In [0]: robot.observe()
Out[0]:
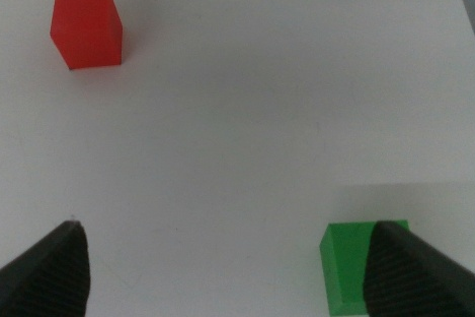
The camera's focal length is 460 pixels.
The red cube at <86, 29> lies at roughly 403 mm from the camera.
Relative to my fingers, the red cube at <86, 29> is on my left.
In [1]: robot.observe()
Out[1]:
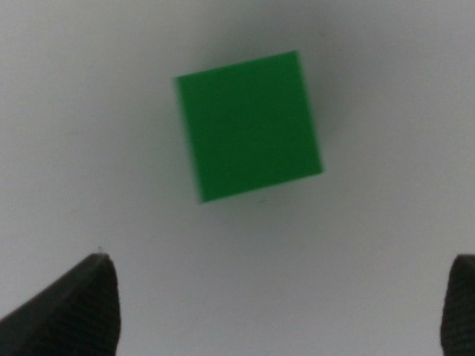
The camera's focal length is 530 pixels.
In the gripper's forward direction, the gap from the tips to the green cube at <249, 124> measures 95 mm.
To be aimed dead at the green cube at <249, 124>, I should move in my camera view up.
